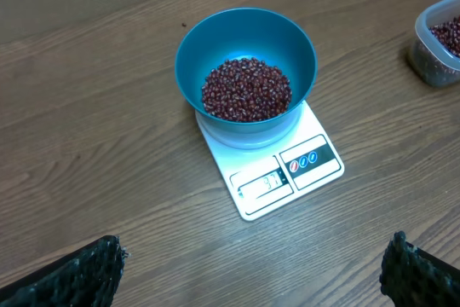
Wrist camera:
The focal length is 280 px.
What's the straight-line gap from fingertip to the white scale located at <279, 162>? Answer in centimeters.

around 27.3 centimeters

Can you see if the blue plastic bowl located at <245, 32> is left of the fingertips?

yes

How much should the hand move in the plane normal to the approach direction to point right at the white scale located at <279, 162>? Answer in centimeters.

right 3.0 centimeters, then down 9.9 centimeters

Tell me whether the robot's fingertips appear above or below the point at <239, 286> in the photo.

above

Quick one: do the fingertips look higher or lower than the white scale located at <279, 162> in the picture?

lower

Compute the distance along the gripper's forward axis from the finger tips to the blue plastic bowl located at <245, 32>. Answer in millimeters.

around 341 millimeters

